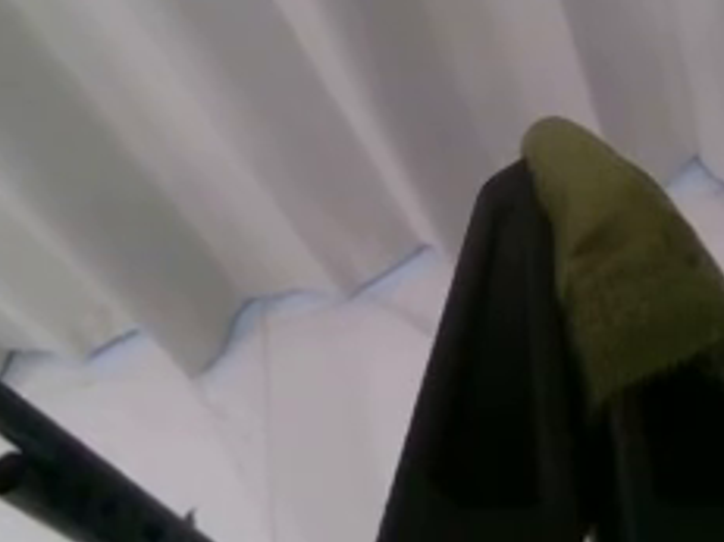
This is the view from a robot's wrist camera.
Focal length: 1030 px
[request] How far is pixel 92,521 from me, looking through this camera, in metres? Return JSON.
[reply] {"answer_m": 0.604}
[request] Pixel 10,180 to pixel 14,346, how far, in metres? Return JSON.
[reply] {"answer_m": 0.445}
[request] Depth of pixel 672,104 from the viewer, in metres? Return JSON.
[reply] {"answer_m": 1.255}
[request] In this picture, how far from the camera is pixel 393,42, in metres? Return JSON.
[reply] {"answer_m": 1.109}
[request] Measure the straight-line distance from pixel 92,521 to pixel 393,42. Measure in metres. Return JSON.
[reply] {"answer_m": 0.669}
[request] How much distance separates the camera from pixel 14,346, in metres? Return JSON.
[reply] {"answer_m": 1.553}
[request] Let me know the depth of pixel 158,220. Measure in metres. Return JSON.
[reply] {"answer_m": 1.339}
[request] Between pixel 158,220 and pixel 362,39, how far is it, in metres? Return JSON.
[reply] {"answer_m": 0.407}
